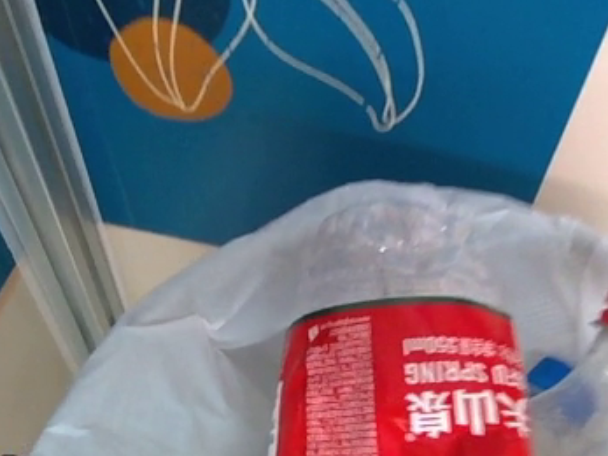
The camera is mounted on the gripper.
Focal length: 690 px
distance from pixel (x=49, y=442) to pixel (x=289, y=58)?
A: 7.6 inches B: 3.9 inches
A
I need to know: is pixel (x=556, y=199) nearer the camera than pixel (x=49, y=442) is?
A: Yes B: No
B
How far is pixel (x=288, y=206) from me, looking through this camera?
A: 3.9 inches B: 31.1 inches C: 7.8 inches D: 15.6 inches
D
